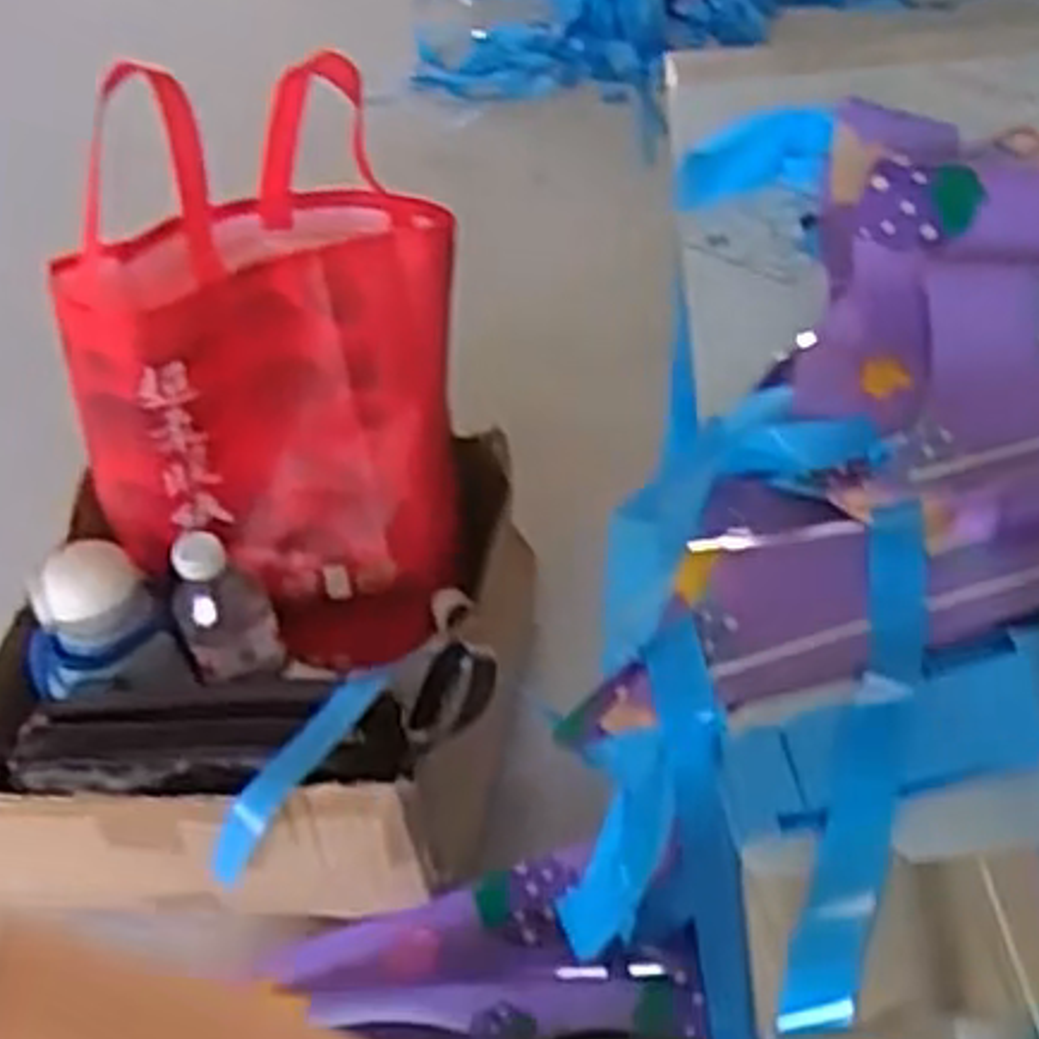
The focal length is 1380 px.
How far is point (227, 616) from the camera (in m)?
0.97
